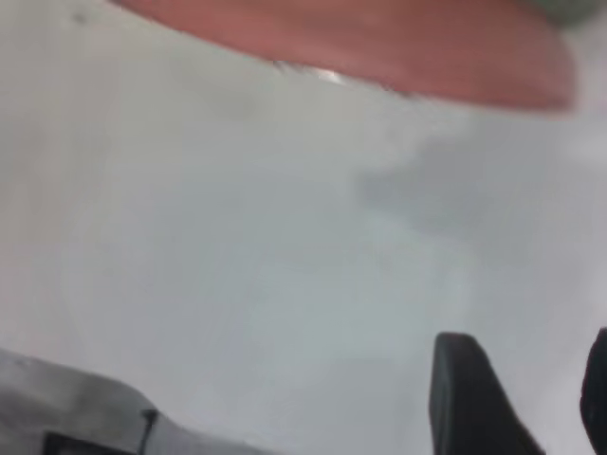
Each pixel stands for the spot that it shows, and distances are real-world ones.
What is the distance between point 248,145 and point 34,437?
0.887 ft

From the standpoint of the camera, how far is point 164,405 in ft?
1.40

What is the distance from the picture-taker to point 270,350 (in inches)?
16.01

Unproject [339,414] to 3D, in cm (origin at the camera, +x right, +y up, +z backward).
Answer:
(2.9, -13.0, -41.1)

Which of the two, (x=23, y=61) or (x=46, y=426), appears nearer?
(x=23, y=61)

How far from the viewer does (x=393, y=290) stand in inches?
15.21

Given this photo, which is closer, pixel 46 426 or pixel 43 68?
pixel 43 68

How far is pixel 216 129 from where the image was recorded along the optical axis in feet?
1.24

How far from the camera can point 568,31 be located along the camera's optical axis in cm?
33.8

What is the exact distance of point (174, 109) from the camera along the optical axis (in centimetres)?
37.8

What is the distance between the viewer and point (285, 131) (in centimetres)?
37.2

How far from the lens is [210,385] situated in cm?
41.8

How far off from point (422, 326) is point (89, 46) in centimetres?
28.6

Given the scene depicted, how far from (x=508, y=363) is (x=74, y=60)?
0.35 meters

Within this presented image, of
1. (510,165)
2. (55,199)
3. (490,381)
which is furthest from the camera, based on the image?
(55,199)

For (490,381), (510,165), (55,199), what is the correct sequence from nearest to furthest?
(490,381), (510,165), (55,199)

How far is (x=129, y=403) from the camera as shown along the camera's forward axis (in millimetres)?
426

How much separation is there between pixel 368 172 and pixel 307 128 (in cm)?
4.8

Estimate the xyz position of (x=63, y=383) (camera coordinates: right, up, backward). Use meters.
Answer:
(-0.174, -0.112, -0.430)

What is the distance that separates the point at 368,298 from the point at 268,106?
0.14 metres

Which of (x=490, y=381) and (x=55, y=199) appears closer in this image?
(x=490, y=381)

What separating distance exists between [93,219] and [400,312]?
22.0cm

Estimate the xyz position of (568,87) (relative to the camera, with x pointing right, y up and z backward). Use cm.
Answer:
(16.0, 8.6, -34.4)
